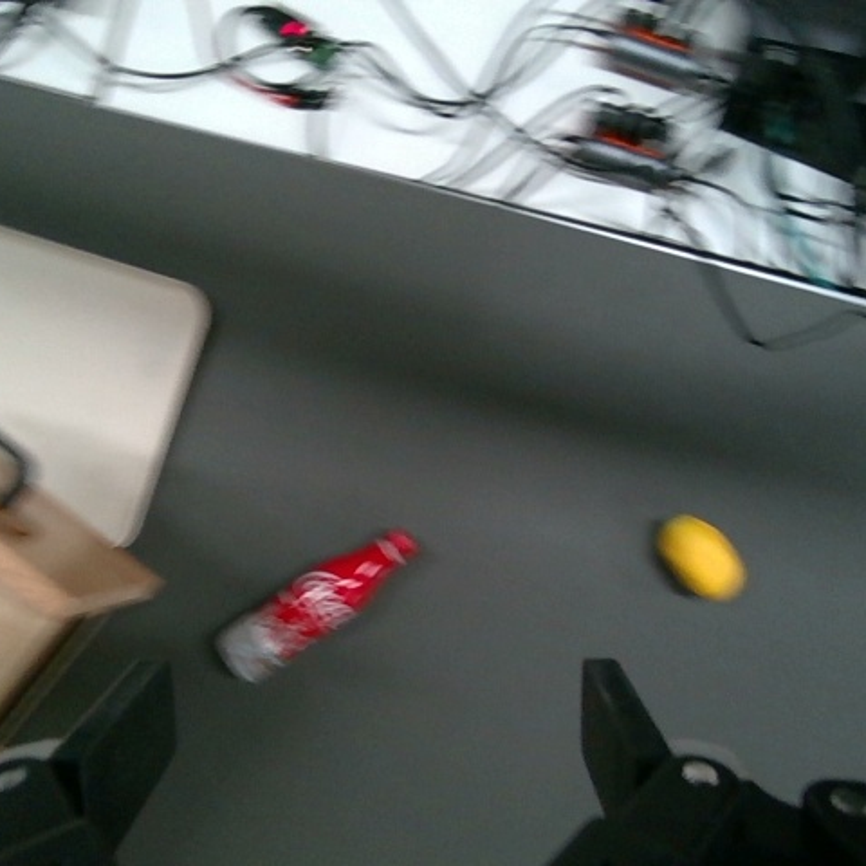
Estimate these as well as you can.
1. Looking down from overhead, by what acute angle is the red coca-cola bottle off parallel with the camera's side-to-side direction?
34 degrees
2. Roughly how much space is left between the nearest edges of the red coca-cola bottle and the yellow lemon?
23.9cm
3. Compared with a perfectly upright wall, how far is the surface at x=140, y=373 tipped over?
90 degrees
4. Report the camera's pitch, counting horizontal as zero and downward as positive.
83 degrees
